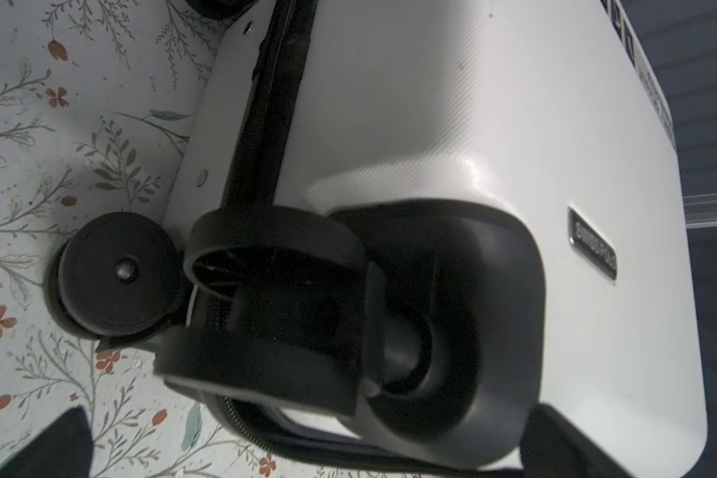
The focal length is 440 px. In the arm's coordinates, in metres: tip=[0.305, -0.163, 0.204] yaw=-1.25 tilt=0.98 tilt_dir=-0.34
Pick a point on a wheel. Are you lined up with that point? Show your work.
Wheel: pixel (269, 318)
Spot straight below the gripper: (53, 358)
Gap right in the image ≈ 0.010 m
Gap up in the image ≈ 0.022 m
Image right, in the arm's axes = (cos(yaw), sin(yaw)) = (cos(-1.25), sin(-1.25)) = (0.315, -0.949)
Image up, in the arm's axes = (-sin(yaw), cos(yaw)) = (0.949, 0.315)
Move = gap right · image right + gap up · image up = 0.010 · (0.315, -0.949) + 0.022 · (0.949, 0.315) = (0.024, -0.003) m
Goal = tip + move = (0.305, -0.163) + (0.024, -0.003) = (0.329, -0.166) m
Length of the move = √(0.024² + (-0.003)²) = 0.024 m
Lined up (within 0.02 m)? 0.024 ≥ 0.02, so no
